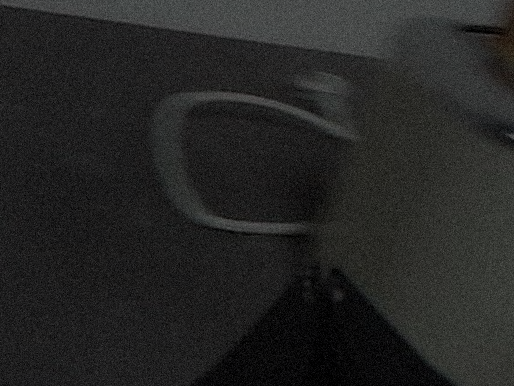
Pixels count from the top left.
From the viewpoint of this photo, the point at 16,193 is 533 millimeters away.
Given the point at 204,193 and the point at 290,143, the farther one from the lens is the point at 290,143.
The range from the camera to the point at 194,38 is 826 millimeters.
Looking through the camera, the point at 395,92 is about 411 millimeters away.
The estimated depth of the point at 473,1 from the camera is 911 millimeters.
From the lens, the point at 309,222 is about 587 millimeters away.
